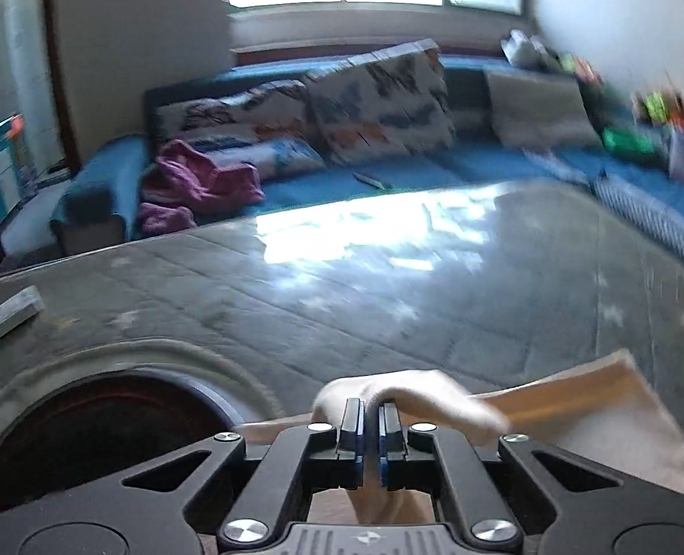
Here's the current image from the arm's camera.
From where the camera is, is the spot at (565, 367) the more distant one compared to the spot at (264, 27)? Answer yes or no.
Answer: No
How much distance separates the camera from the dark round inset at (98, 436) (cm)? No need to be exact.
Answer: Somewhere near 25 cm.
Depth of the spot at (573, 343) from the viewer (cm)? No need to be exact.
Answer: Its depth is about 30 cm.
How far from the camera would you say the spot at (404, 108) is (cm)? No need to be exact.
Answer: Approximately 172 cm.
